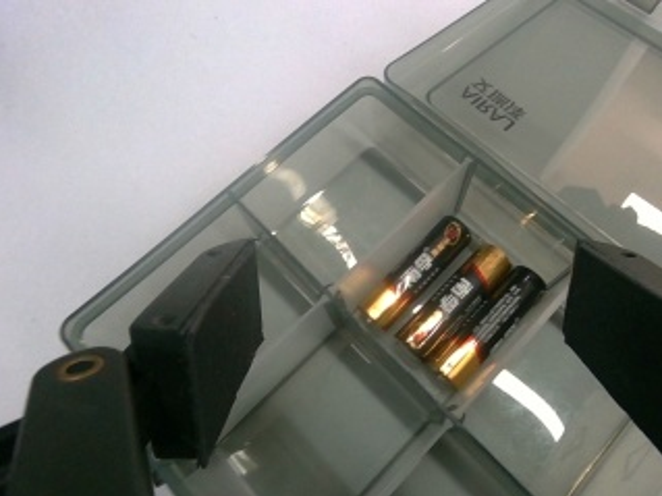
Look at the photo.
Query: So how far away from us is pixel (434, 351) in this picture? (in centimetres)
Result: 15
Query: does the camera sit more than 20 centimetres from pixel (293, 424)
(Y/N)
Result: N.
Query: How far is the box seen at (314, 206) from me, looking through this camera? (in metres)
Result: 0.19
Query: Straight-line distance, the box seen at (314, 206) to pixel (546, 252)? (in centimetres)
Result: 9
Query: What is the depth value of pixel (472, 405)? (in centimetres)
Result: 15
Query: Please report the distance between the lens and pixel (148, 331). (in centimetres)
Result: 7
